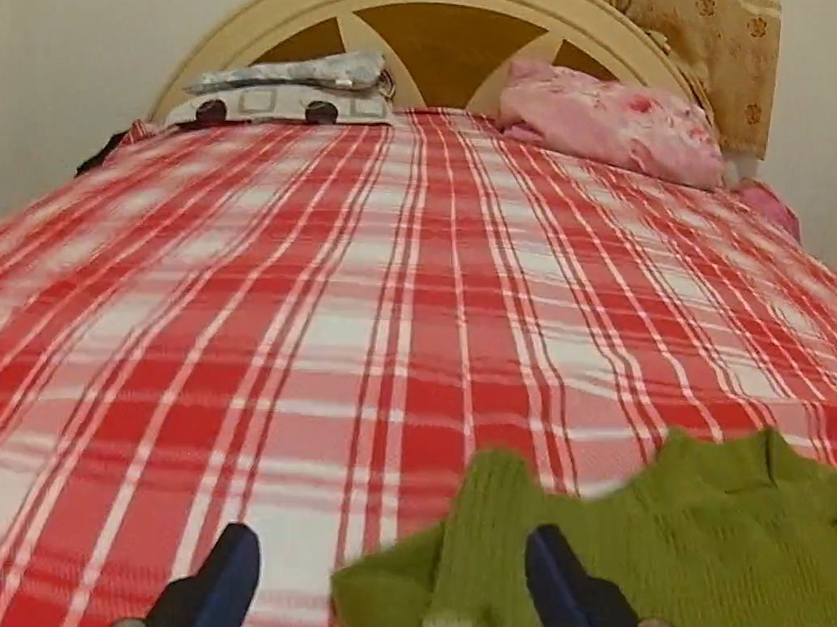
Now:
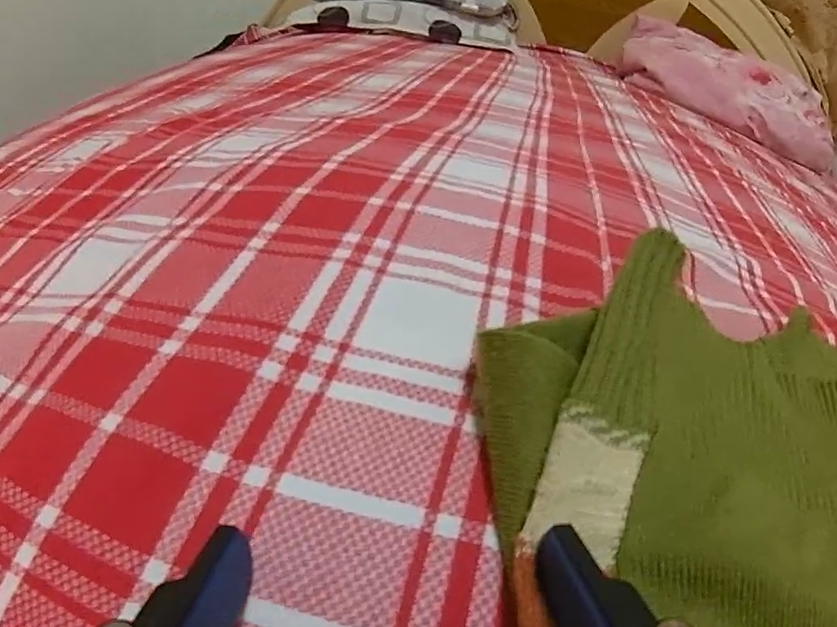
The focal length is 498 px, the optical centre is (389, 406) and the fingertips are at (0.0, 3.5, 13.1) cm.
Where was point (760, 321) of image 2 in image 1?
[636, 445]
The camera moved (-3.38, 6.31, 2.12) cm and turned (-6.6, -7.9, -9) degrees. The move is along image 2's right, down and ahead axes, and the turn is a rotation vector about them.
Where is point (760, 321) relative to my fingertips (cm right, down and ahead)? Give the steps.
Same point in image 1: (636, 445)
Lens distortion: too large to triangulate
Estimated depth ≈ 21.4 cm
Right of the camera ≈ 20.3 cm
Down from the camera ≈ -4.6 cm
From the fingertips = (right, down, depth) - fingertips = (20.3, -4.6, 21.4) - (0.0, 3.5, 13.1) = (20.3, -8.1, 8.3) cm
Between the fingers? no
